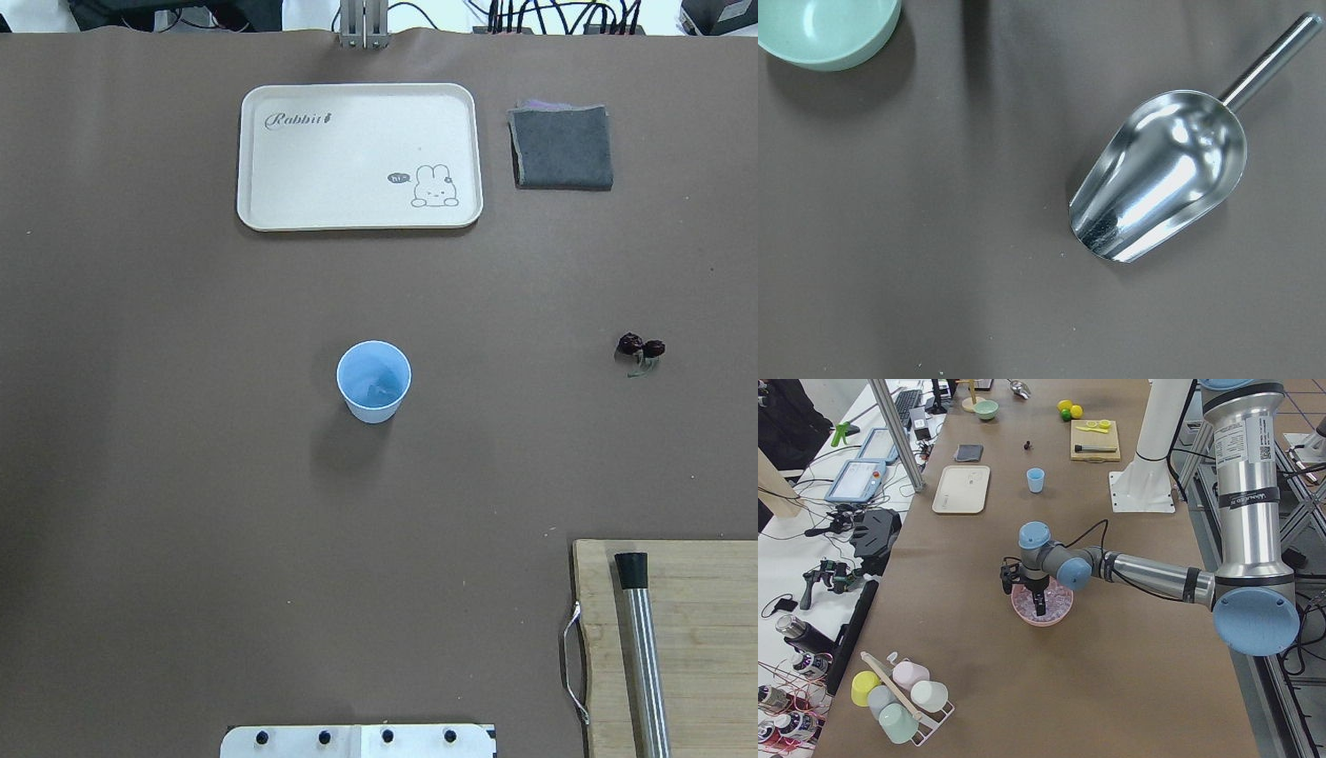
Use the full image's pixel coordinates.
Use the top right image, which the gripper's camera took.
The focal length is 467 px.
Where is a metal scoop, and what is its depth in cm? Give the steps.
Position in the image: (1160, 171)
Edge pixels: (1165, 93), (1243, 171)
Apparent size = sqrt((1243 - 1165)^2 + (171 - 93)^2) = 110 px
Physical size ≈ 8.5 cm
Distance = focal length * physical size / apparent size = 467 * 8.5 / 110 = 36.1 cm
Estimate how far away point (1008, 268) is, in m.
0.398
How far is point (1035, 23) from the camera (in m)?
0.412
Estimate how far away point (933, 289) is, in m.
0.400
